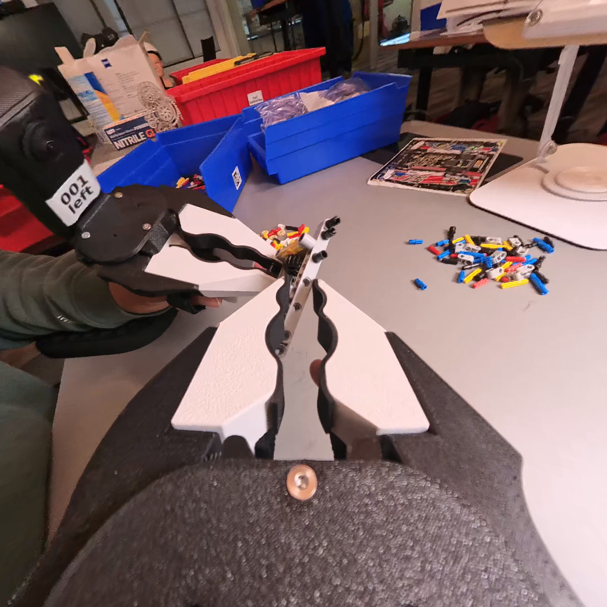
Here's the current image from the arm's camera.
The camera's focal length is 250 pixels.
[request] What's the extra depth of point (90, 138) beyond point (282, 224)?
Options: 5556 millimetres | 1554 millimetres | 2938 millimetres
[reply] 2938 millimetres
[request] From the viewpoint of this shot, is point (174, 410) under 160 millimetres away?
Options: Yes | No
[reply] Yes
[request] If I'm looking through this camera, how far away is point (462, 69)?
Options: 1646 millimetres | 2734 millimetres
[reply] 1646 millimetres
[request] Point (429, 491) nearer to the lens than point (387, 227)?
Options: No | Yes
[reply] Yes
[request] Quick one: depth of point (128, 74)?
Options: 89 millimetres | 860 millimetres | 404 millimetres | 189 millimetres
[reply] 860 millimetres
